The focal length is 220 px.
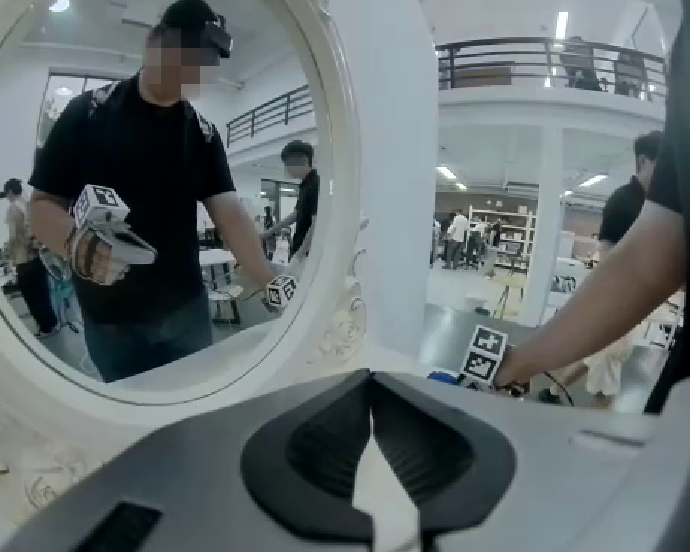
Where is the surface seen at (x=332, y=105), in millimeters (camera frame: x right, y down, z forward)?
(-26, -285, 320)

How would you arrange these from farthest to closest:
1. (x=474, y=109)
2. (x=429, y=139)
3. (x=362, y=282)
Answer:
1. (x=474, y=109)
2. (x=429, y=139)
3. (x=362, y=282)

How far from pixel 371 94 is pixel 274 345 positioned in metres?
0.519

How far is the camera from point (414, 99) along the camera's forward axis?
600 mm

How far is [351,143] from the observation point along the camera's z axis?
355 mm

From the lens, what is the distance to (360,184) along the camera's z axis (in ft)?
1.303

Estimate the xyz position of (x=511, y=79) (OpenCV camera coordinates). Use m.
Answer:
(2.085, -2.510, 1.832)

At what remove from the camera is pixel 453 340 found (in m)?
2.171

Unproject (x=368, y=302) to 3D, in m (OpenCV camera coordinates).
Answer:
(0.056, 0.064, 0.543)

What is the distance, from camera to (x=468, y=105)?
6.888 feet

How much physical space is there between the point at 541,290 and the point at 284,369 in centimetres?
297.9

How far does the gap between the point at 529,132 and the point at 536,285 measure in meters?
1.939

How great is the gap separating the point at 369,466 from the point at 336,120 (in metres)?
0.615

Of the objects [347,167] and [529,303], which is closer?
[347,167]

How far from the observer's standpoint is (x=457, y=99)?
206.2 cm

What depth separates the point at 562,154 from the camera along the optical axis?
1.653m

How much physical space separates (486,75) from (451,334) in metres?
3.352

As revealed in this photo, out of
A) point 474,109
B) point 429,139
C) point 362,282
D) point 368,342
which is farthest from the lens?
point 474,109

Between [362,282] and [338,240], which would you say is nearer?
[338,240]

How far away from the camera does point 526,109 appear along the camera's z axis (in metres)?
1.738

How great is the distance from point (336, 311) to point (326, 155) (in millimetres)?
290

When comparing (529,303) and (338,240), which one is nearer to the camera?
(338,240)

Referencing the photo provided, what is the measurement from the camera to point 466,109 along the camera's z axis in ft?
7.004
